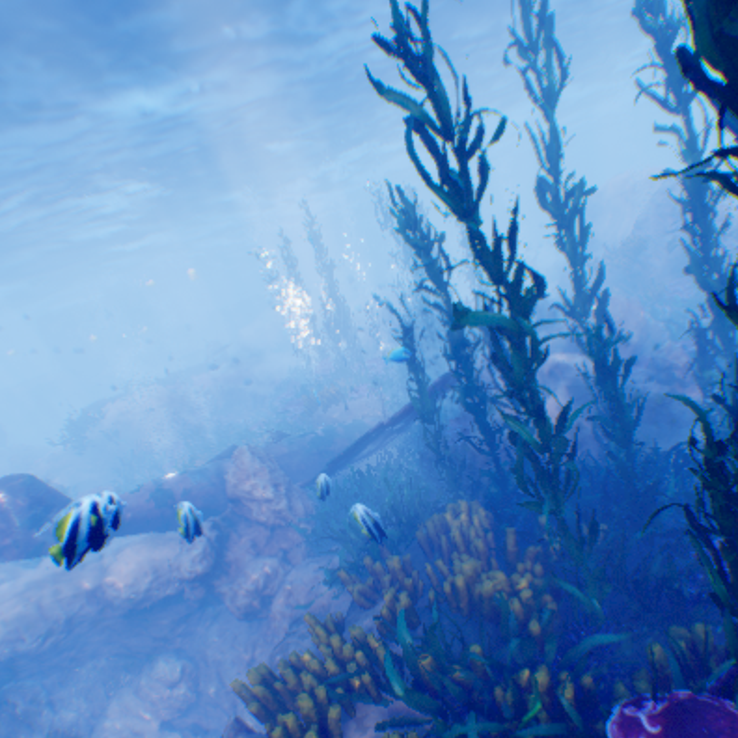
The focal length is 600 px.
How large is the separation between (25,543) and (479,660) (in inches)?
429

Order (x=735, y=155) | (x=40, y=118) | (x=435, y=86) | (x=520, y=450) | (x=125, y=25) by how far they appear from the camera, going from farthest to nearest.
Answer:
(x=40, y=118), (x=125, y=25), (x=520, y=450), (x=435, y=86), (x=735, y=155)

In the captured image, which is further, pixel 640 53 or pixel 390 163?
pixel 390 163

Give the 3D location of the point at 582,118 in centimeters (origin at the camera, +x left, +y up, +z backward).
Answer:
(-2227, 2538, -6649)

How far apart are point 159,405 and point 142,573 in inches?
725

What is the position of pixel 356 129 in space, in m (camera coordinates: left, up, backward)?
(0.67, 13.20, -36.27)

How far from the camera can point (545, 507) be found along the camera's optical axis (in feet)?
18.6

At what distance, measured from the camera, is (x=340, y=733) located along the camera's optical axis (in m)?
5.88

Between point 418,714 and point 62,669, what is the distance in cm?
1241

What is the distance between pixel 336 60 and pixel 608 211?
16.8 meters

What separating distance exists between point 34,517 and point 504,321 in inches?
462

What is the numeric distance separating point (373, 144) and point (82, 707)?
37.0 m

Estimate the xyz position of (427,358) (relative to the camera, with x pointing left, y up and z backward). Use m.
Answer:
(-2.72, 0.26, -27.88)

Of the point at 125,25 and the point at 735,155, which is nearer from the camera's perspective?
the point at 735,155

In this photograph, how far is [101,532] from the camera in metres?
4.49

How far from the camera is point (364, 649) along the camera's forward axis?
21.1 feet

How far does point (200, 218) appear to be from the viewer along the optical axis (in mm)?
45998

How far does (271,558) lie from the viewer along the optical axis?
40.7ft

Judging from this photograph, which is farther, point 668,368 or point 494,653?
point 668,368

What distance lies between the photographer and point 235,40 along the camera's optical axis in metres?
19.7

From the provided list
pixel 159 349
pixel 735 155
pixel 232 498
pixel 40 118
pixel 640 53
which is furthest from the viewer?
pixel 159 349

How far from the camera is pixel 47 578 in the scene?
1399cm

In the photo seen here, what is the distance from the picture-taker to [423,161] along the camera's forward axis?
56.9 metres
